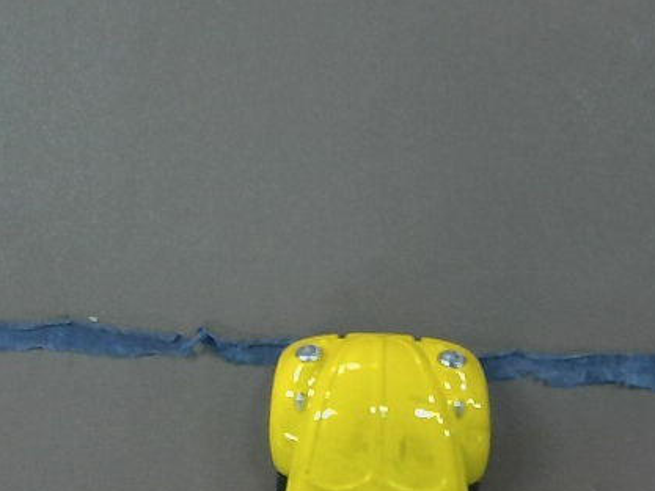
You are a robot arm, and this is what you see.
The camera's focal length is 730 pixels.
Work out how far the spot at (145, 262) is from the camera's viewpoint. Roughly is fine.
I'd estimate 19 cm.

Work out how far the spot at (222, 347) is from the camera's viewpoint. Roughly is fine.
I'd estimate 18 cm.

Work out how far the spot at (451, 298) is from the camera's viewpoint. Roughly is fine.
I'd estimate 18 cm.

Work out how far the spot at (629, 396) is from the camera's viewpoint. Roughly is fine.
I'd estimate 18 cm.

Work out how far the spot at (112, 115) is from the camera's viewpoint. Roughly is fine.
I'd estimate 19 cm.

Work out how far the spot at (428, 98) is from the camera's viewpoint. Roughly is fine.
I'd estimate 19 cm.

